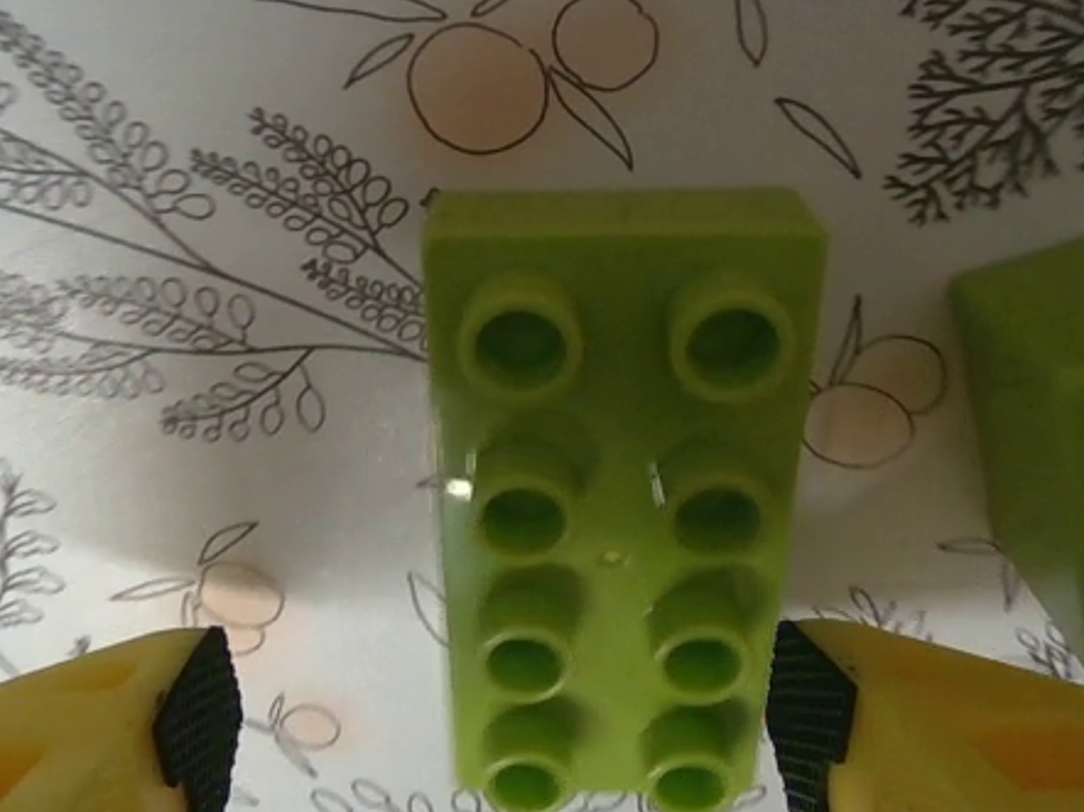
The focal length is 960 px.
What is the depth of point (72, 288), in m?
0.088
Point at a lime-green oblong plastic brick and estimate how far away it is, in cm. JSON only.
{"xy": [624, 337], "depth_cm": 7.6}
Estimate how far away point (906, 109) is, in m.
0.078
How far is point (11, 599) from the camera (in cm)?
10.4
